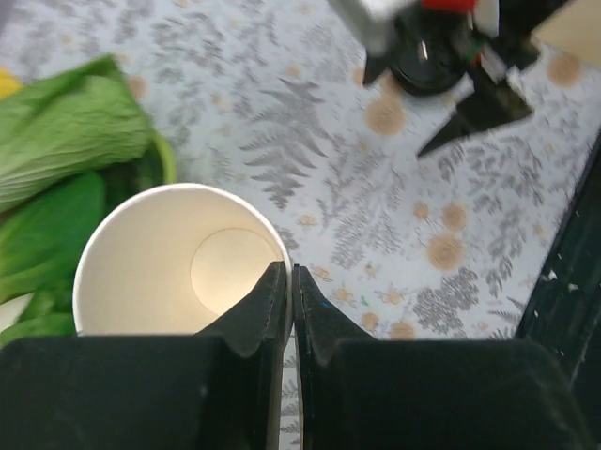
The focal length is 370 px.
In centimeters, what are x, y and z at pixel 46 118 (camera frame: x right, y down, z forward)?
(-19.4, -8.7, 28.7)

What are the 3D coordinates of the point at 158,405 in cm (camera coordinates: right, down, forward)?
(-1.1, 1.5, 3.1)

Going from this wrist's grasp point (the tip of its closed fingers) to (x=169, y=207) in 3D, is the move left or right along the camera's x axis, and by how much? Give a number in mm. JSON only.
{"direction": "left", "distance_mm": 50}

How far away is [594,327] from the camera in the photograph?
1.343 ft

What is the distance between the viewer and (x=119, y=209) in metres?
0.138

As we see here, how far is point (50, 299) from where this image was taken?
0.283 m

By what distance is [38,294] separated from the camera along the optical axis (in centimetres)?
28.9

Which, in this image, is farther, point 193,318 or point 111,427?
point 193,318

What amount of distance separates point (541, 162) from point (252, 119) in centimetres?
34.2

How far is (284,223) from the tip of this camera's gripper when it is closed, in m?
0.277

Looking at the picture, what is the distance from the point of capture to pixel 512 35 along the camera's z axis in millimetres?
203

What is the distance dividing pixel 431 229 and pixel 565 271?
0.162 meters

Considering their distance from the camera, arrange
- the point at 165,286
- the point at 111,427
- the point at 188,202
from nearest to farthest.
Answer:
the point at 111,427, the point at 188,202, the point at 165,286

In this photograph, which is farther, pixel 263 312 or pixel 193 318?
pixel 193 318

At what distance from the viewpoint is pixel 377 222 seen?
1.390 feet

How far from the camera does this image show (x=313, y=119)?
433 millimetres

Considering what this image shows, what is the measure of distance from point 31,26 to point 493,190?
59.0cm

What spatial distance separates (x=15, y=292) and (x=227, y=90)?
30.1cm

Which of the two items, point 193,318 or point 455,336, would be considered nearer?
point 193,318

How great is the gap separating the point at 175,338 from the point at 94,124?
0.318 metres

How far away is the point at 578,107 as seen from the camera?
429 mm

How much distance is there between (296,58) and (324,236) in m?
0.215

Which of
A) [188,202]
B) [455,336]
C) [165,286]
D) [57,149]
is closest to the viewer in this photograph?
[188,202]

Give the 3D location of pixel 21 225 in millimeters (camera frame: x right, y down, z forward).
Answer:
(-232, -3, 311)

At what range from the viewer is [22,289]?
1.055ft

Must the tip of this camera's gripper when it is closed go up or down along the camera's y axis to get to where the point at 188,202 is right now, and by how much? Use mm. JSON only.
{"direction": "up", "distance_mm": 29}

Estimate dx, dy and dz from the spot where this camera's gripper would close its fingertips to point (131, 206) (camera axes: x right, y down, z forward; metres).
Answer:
(-0.060, -0.026, -0.009)
